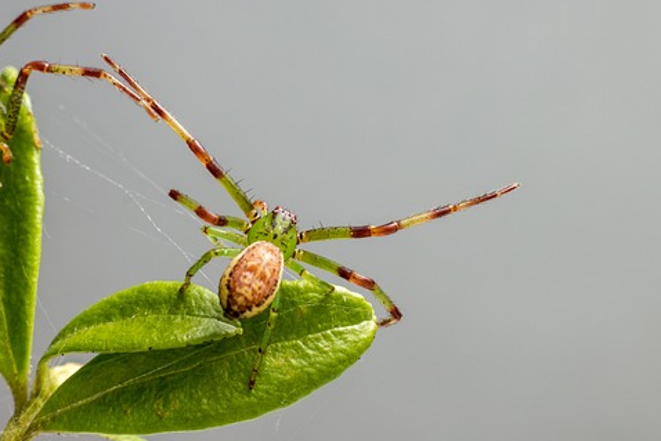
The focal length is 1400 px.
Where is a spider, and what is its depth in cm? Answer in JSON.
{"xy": [273, 238], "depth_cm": 4.9}
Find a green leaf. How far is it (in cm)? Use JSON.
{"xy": [217, 371], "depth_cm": 3.9}
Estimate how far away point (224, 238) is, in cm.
5.0
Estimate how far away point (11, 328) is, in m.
0.043
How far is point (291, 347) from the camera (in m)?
0.039
